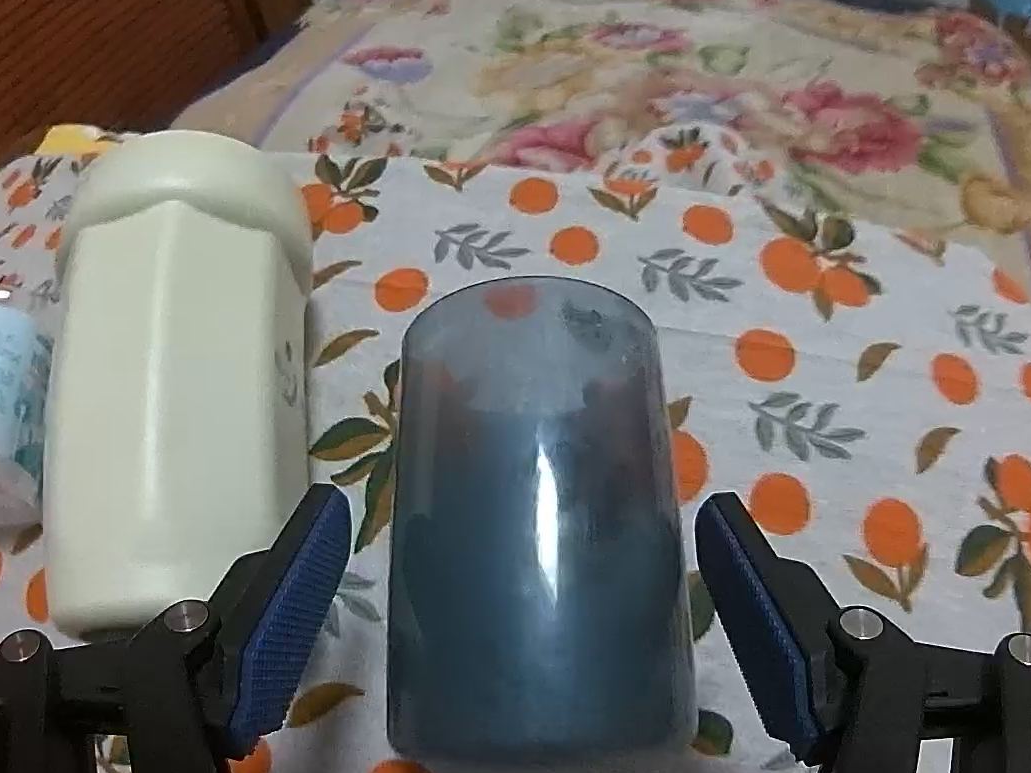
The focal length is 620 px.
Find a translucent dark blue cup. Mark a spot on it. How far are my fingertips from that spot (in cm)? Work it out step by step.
Where the fingertips would meet: at (527, 504), depth ≈ 12.9 cm
Translucent dark blue cup: at (541, 640), depth ≈ 9.5 cm
Ahead = object depth - fingertip depth = 9.5 - 12.9 = -3.4 cm
Right of the fingertips ≈ 0.2 cm
Down from the fingertips ≈ 1.5 cm
Distance = sqrt(ahead^2 + right^2 + down^2) = sqrt((-3.4)^2 + 0.2^2 + 1.5^2) = 3.7 cm
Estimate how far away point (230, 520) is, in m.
0.116
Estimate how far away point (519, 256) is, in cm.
23.1
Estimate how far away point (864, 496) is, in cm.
16.0
